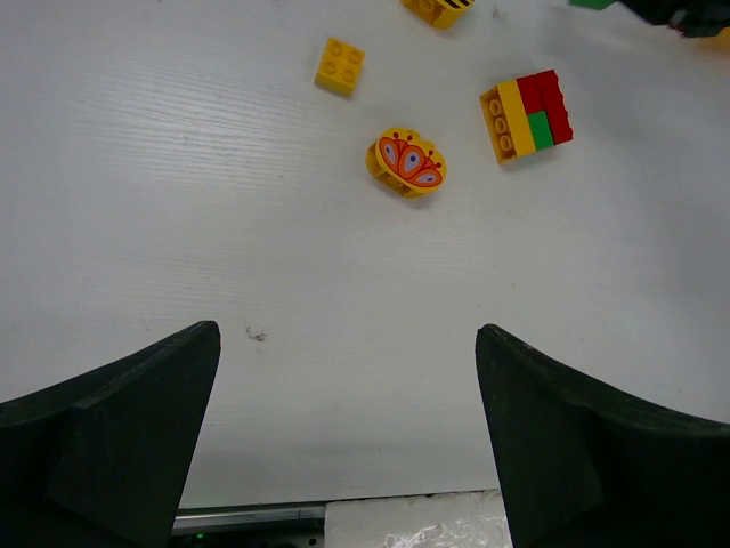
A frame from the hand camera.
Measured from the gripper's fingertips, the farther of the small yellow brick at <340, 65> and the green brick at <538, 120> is the green brick.
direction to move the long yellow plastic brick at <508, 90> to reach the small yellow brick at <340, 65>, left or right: left
